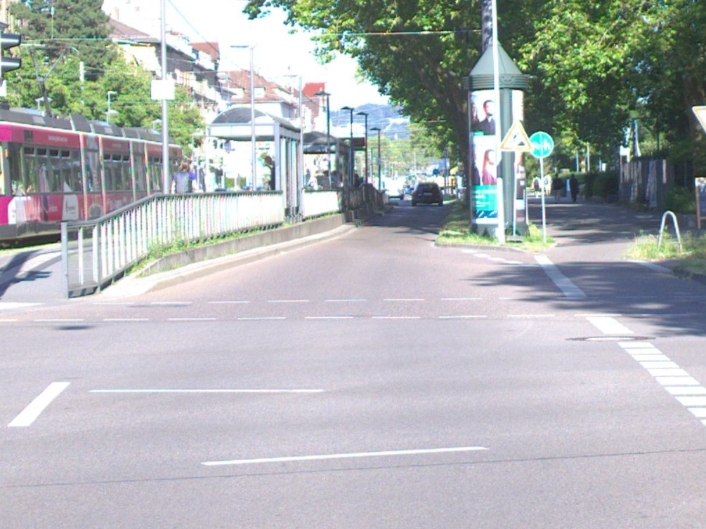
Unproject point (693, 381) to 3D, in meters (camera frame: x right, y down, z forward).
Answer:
(2.23, 0.76, 15.75)

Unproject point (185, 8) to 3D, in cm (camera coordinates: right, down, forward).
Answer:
(-283, -429, 4055)

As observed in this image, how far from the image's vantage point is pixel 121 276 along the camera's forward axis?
31.6 m

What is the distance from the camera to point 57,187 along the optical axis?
5905 cm

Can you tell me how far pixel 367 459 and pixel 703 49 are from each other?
2373 inches

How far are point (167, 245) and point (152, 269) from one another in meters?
2.12

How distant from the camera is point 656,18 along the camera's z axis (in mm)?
65540

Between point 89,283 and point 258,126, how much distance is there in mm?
33503

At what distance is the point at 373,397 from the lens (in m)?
14.8

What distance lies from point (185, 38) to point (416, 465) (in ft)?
96.9

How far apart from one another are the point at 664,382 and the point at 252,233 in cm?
3275

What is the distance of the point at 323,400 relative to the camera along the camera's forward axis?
48.2 feet

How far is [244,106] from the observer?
6358cm

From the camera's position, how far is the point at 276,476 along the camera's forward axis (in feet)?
36.2

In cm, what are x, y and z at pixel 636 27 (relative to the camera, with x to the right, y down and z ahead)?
(799, -665, 6757)

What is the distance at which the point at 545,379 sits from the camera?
1612cm

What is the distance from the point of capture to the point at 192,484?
10.9m
